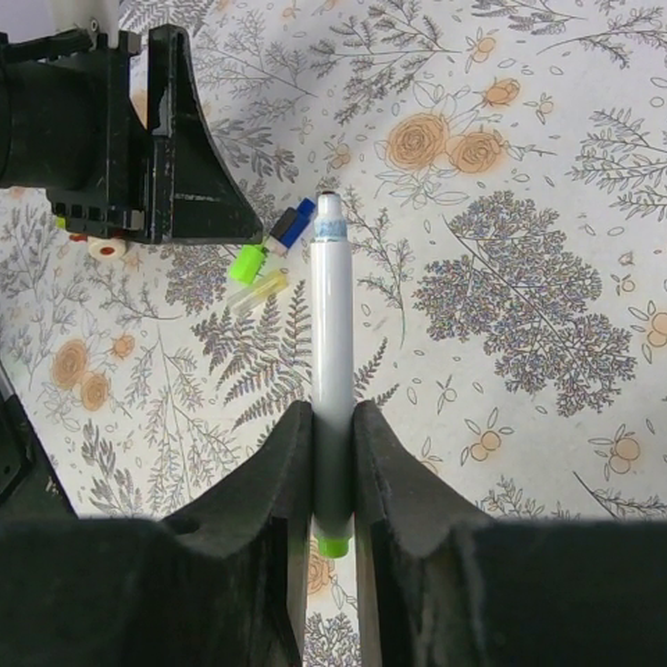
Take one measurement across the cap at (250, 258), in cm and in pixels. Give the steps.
Real size ~ 2.9 cm
Edge pixels: (237, 283), (259, 244)
Apparent size = sqrt((259 - 237)**2 + (283 - 244)**2) = 45 px
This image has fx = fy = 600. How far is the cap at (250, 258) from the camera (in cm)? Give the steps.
Distance = focal length * real size / apparent size = 600 * 2.9 / 45 = 38.7 cm
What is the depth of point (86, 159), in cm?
27.8
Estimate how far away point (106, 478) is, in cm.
40.8
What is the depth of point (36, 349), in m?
0.484
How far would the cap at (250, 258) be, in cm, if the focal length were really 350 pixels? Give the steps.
Distance = focal length * real size / apparent size = 350 * 2.9 / 45 = 22.6 cm
